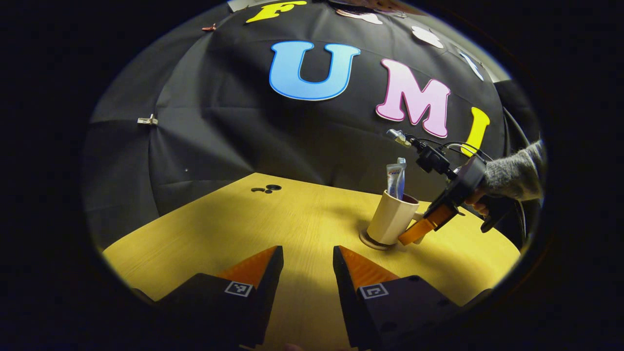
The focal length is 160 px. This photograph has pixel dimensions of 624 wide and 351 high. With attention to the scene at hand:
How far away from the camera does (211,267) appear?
0.151m

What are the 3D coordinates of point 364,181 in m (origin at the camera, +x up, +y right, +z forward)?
(-0.011, 0.224, 0.627)

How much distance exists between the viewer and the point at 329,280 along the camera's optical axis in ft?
0.575

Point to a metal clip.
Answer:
(146, 121)

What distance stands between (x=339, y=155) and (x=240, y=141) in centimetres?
39.3

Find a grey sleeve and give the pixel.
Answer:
(514,171)

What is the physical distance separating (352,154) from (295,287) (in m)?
0.525

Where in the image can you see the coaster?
(369, 243)

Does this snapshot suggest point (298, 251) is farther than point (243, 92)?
No

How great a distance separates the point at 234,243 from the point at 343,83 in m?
0.594

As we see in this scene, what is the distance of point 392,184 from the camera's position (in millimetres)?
258

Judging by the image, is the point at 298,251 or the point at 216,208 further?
the point at 216,208

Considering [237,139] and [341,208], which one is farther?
[237,139]

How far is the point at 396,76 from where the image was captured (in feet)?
1.304

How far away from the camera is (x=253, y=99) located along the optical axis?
48.2cm

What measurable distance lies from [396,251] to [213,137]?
2.327ft

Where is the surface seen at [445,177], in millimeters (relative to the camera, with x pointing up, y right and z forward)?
(9, 641, 542)

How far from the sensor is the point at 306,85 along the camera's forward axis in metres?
0.445

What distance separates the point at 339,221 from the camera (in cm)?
36.5

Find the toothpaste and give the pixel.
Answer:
(394, 178)

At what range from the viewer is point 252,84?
1.487ft
